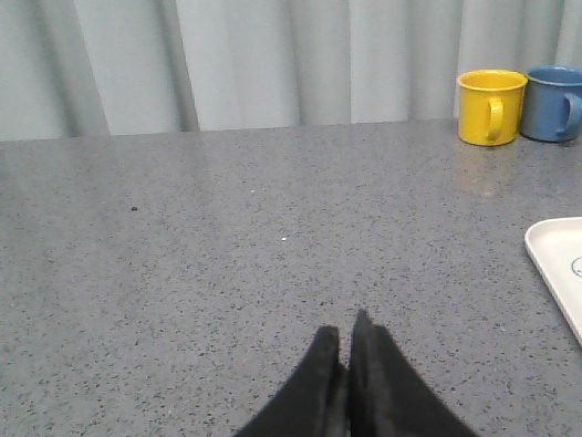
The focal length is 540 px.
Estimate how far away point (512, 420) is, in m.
0.298
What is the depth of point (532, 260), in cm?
41.4
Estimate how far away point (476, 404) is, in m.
0.308
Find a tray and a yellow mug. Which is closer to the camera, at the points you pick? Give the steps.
Tray: pixel (581, 255), depth ≈ 42.4 cm
Yellow mug: pixel (490, 93), depth ≈ 58.4 cm
Depths: 42.4 < 58.4
Closer: tray
